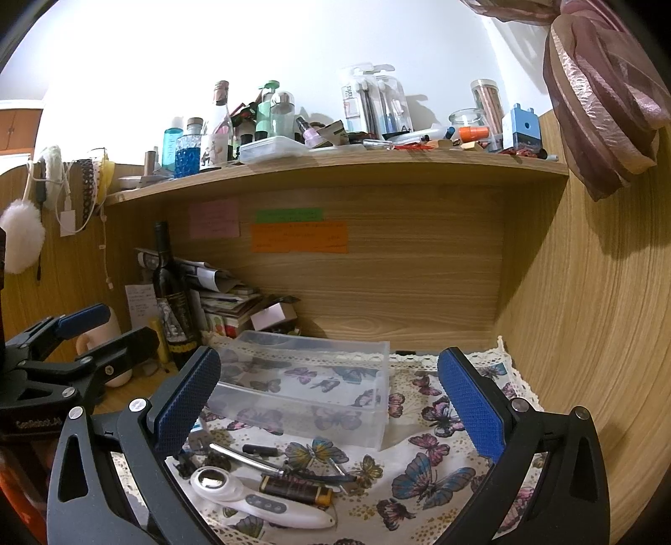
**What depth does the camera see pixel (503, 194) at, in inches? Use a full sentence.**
The z-distance from the camera to pixel (503, 194) is 15.8 in.

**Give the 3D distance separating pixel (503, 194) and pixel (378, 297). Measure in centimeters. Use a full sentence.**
The Euclidean distance from pixel (503, 194) to pixel (378, 297) measures 33.2 cm.

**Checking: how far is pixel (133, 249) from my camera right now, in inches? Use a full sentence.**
Relative to the camera, pixel (133, 249) sits at a depth of 18.0 in.

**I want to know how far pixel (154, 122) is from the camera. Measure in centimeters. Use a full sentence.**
Pixel (154, 122) appears at a camera distance of 54.5 cm.

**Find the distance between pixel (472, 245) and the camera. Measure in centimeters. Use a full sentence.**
The z-distance from the camera to pixel (472, 245) is 44.3 cm.

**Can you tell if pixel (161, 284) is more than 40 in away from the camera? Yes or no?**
no

